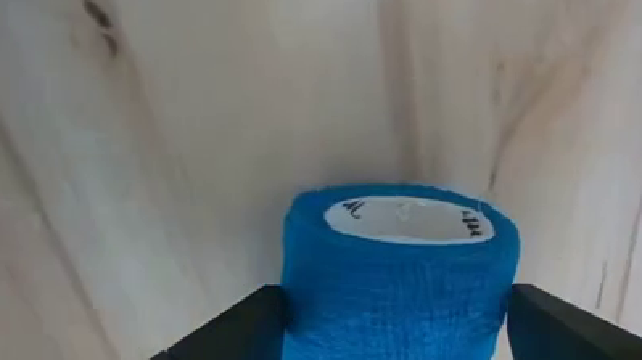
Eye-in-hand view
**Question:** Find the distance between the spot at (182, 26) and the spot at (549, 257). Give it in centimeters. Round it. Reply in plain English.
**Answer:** Straight line: 12 cm.

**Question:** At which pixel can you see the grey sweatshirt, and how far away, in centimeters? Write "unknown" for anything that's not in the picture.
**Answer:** unknown

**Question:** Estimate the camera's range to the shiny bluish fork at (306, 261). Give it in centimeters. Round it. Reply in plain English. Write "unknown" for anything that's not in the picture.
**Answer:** unknown

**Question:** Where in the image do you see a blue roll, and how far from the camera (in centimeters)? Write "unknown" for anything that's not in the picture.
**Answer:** (396, 317), 9 cm

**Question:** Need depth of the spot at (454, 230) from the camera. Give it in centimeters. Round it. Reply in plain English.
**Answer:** Close to 10 cm.

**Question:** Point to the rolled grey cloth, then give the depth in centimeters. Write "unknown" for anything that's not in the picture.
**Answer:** unknown

